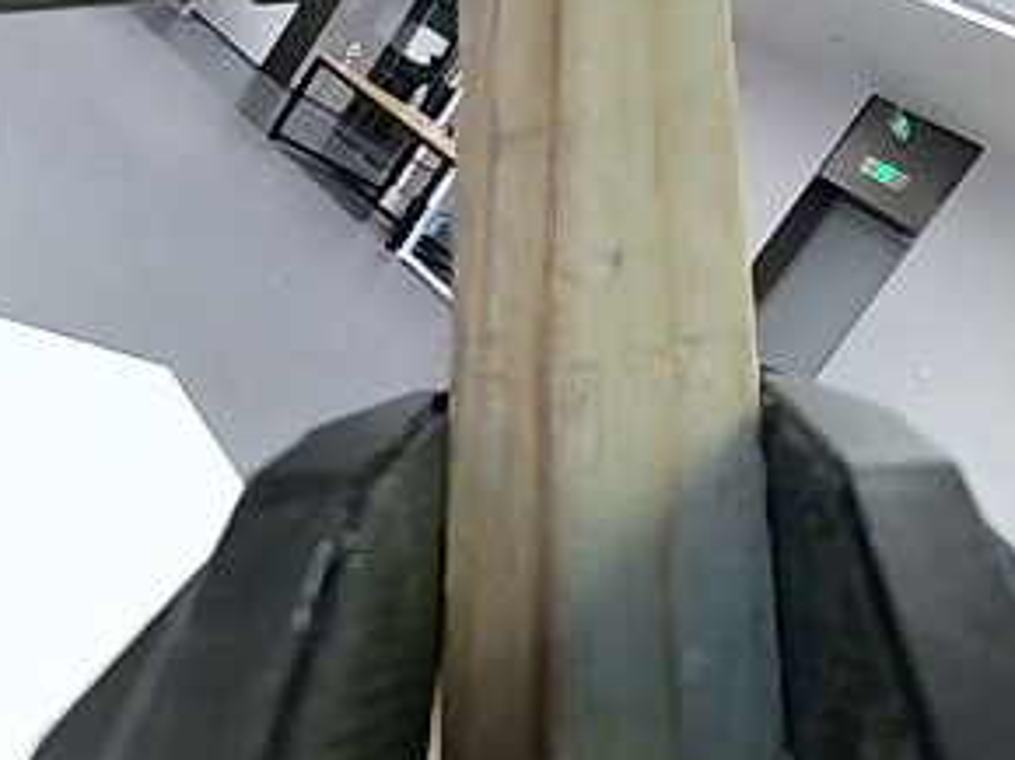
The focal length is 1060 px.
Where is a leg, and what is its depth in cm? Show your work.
Location: (586, 250)
Edge pixels: (456, 304), (750, 304)
Size in pixels = 750 − 456 = 294 px
Real size ≈ 2.7 cm
Distance from the camera = focal length × real size / size in pixels = 1060 × 2.7 / 294 = 9.7 cm
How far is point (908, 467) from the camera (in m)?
0.075
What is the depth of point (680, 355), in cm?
9.6
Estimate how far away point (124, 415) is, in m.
0.725
